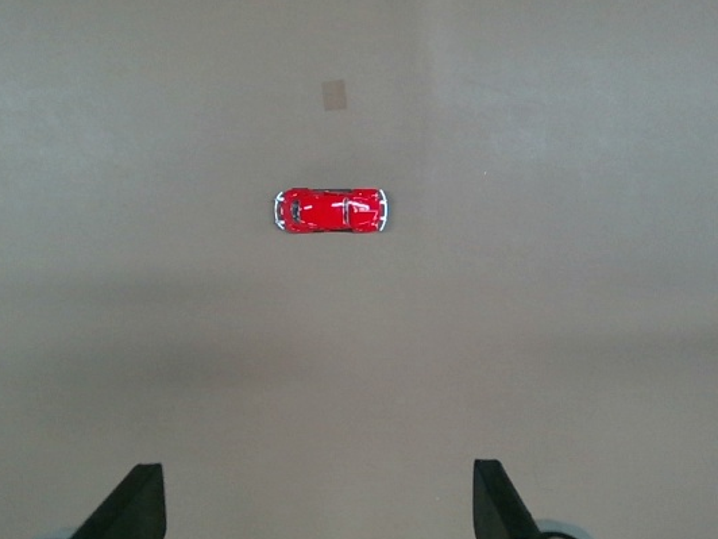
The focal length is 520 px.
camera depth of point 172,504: 0.614 meters
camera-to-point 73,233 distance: 0.562 meters
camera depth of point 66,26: 0.529 meters
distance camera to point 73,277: 0.570 meters
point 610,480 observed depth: 0.618 meters
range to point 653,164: 0.560 meters
